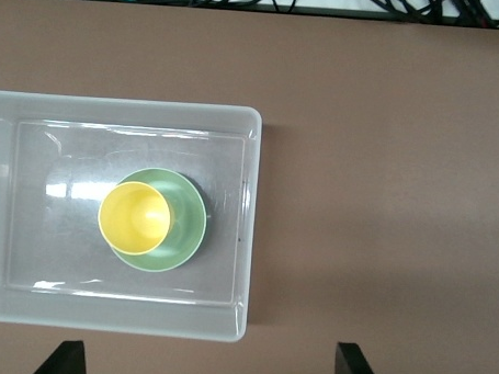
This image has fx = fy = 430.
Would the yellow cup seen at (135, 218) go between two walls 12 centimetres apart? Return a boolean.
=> true
